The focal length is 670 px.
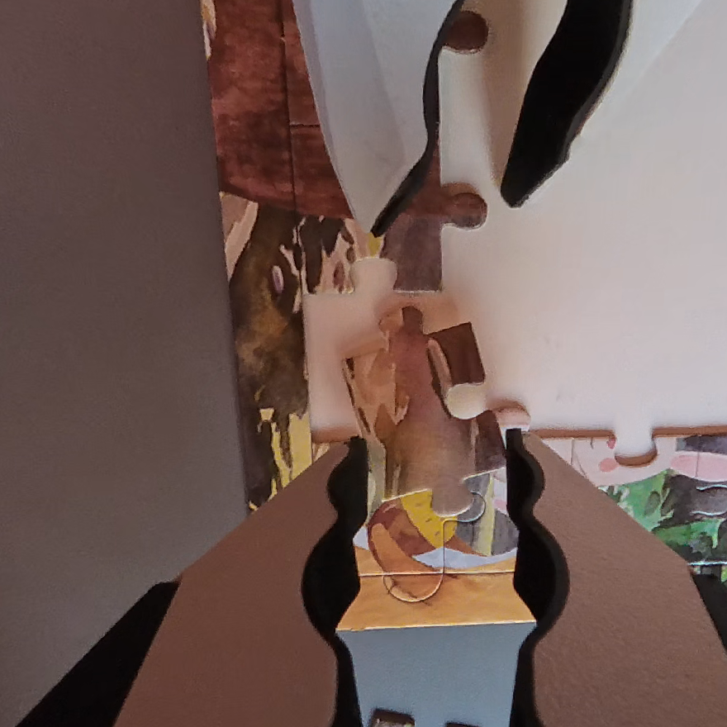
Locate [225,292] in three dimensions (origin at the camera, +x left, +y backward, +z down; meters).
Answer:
(0.029, -0.158, -0.013)

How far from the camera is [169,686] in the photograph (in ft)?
0.246

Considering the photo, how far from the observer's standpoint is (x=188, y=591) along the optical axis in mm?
91

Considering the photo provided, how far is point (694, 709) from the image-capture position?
64mm

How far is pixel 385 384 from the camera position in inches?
6.19

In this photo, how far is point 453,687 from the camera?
0.162 meters

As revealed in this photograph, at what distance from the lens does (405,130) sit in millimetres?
113

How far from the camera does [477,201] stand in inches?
6.03

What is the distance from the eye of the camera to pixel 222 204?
0.157 metres

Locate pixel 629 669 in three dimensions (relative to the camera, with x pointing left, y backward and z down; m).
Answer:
(-0.032, -0.071, 0.036)

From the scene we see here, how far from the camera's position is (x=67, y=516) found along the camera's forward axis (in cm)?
16.2

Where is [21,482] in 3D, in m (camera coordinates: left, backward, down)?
(0.078, -0.162, 0.030)
